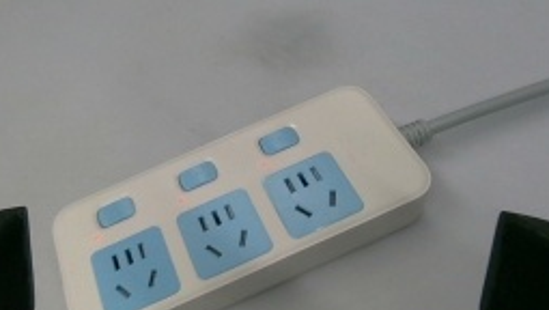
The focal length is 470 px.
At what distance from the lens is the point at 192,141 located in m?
0.265

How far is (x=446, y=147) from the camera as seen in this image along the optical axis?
0.817 feet

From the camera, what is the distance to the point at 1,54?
0.330 metres

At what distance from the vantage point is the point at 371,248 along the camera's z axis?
221mm

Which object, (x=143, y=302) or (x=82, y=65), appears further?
(x=82, y=65)

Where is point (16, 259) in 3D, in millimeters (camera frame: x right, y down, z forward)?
(-48, 19, 80)

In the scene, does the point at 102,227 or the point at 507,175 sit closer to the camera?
the point at 102,227

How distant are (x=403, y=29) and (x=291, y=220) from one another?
15.6cm

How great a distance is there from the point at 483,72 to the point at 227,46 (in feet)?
0.485

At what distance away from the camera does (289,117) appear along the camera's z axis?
233 millimetres

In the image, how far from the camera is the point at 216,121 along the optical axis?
0.890ft

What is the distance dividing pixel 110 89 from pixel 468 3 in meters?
0.225

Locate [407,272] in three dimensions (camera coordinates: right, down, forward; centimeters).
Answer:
(5.8, 5.2, 21.3)

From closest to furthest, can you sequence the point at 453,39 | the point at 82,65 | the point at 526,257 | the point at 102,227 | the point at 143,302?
the point at 526,257
the point at 143,302
the point at 102,227
the point at 453,39
the point at 82,65

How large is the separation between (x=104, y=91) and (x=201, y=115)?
0.237 ft

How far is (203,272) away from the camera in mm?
190

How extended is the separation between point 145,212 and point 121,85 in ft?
0.394

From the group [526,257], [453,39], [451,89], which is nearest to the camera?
[526,257]

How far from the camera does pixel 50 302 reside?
218 millimetres

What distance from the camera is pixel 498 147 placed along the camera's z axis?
0.246 metres

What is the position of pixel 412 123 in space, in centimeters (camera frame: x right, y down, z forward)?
(6.4, -1.4, 23.6)

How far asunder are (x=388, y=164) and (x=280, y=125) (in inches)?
2.08

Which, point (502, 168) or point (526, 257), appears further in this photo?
point (502, 168)
